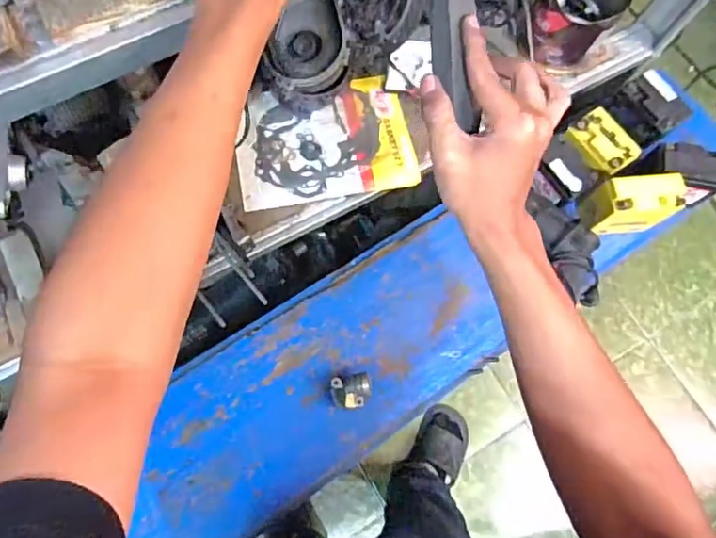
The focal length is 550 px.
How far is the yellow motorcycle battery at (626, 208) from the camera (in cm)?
93.2
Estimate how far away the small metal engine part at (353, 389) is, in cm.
86.7
